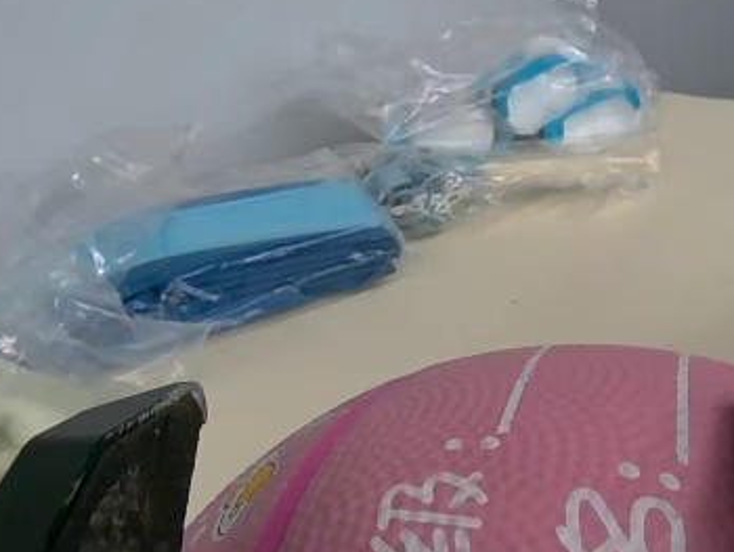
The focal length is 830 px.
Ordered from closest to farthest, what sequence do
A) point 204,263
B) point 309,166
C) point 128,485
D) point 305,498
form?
1. point 128,485
2. point 305,498
3. point 204,263
4. point 309,166

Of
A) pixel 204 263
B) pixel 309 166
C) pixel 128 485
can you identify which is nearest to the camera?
pixel 128 485

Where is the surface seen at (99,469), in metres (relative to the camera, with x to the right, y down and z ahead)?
(-0.023, 0.017, 0.072)

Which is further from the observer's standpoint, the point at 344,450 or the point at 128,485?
the point at 344,450

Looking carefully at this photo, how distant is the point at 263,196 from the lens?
56.2cm

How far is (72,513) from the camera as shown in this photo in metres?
0.066

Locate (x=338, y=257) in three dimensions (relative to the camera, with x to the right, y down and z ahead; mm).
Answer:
(-17, -11, 508)

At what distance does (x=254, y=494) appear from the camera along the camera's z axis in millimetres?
112

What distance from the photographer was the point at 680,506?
0.273ft

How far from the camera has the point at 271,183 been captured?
590 mm

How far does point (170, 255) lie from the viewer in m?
0.469

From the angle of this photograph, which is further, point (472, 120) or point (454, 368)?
point (472, 120)

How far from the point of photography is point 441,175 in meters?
0.585

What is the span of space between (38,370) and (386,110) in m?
0.398

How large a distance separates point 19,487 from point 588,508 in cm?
5.3

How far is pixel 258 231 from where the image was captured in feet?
1.641

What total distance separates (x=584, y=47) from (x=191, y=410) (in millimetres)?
647

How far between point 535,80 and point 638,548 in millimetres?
613

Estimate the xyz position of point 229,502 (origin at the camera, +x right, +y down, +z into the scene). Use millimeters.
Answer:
(-19, 32, 118)

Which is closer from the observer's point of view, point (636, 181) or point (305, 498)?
point (305, 498)

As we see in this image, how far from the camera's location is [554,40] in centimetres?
67.7

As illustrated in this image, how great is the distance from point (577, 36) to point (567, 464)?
66.1 centimetres

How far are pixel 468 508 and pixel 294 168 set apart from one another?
1.762ft
